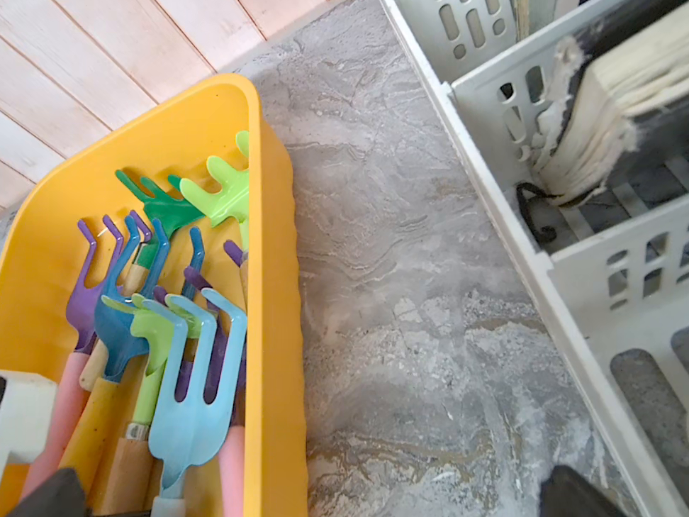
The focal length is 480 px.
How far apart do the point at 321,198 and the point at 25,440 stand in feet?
0.675

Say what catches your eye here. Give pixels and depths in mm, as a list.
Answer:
- light blue hand rake (190, 415): 268 mm

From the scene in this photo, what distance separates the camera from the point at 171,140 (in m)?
0.349

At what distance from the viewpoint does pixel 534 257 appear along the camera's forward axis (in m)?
0.152

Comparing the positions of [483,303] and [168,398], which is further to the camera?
[168,398]

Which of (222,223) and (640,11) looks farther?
(222,223)

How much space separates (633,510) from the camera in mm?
191

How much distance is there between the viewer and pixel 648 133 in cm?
10.3

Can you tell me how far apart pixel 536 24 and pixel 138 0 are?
374 millimetres

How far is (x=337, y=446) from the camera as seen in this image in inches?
10.07

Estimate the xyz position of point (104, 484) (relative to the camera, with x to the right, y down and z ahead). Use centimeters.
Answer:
(-15.0, 13.0, 29.8)

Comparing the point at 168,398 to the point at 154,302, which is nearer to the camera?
the point at 168,398

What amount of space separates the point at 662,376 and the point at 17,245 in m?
0.423

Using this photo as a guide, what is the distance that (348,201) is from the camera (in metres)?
0.314

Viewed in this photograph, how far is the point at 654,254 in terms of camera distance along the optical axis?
165 mm

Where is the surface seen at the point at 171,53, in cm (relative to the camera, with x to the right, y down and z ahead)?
(-17.9, -19.6, 46.6)

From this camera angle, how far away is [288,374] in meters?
0.229

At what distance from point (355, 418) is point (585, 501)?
0.597 ft
